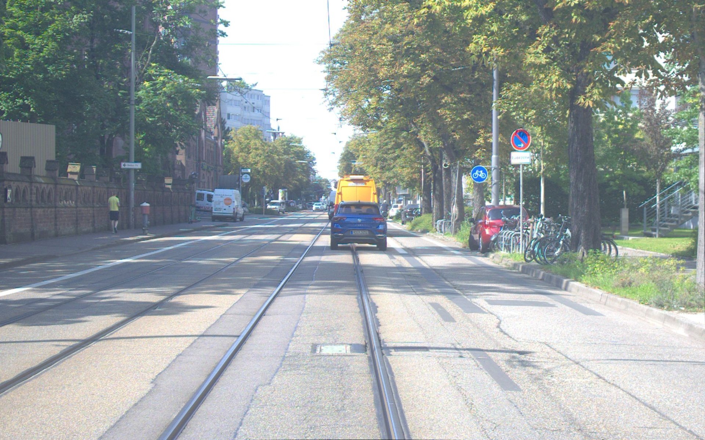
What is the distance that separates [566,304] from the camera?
2020cm

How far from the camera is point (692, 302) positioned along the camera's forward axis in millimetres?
17761

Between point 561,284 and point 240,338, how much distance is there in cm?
1286

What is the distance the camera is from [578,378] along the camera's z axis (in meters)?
11.5

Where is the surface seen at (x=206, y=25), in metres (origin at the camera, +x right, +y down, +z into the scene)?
(-7.69, -10.17, 67.62)

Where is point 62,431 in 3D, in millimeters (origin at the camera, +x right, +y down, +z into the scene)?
(-1902, 1420, 8323)

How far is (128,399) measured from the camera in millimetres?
9698

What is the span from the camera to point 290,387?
34.1 feet

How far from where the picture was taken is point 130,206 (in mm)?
54901

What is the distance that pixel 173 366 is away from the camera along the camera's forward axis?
38.5 feet

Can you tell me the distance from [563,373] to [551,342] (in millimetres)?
2567

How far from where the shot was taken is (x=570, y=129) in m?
32.7

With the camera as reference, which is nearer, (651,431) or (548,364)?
(651,431)

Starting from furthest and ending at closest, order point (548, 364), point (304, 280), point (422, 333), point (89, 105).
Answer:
point (89, 105) → point (304, 280) → point (422, 333) → point (548, 364)

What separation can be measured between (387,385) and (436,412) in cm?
170

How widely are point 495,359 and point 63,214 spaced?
35713mm

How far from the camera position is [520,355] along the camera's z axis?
1318 centimetres

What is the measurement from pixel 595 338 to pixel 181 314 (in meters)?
5.67

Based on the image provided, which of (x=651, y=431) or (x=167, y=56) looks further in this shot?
(x=167, y=56)

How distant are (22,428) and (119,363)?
343 cm

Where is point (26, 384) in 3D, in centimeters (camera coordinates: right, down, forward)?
(-274, 142, 1066)

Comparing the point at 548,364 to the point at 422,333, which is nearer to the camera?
the point at 548,364

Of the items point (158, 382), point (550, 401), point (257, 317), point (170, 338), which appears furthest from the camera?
point (257, 317)
